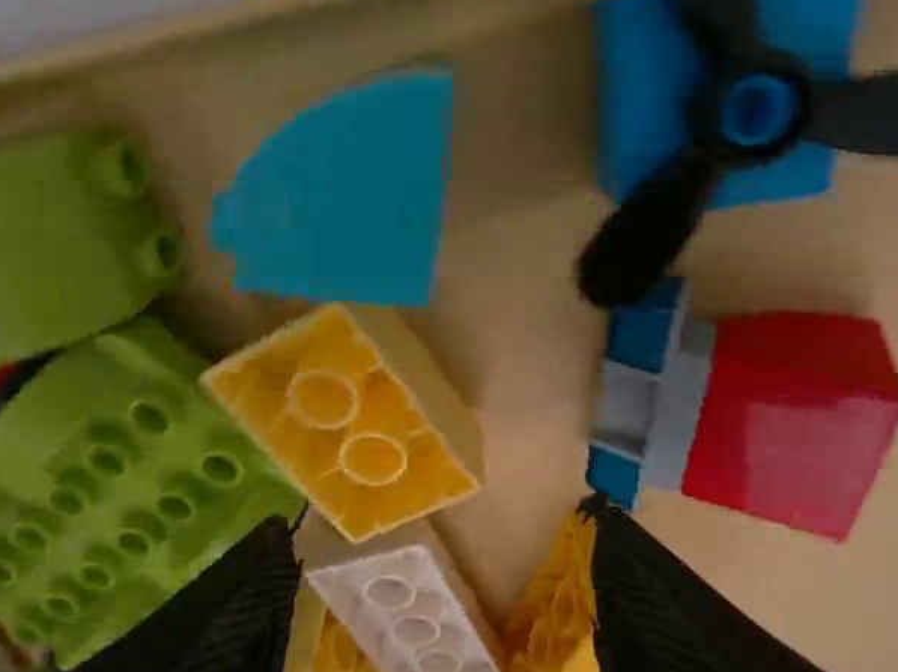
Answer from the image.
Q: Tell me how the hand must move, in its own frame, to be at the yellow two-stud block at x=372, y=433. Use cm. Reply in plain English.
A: From the current fingertip position, the yellow two-stud block at x=372, y=433 is reached by moving 1 centimeter to the left, 1 centimeter up and 2 centimeters forward.
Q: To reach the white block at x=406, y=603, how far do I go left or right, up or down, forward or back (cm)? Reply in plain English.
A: Expressed in the hand's own frame, the displacement to the white block at x=406, y=603 is 1 centimeter to the left, 6 centimeters down and 3 centimeters forward.
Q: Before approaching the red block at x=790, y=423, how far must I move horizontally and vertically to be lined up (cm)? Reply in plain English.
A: Centering the claw on the red block at x=790, y=423 means moving it 6 centimeters to the right and 1 centimeter up.
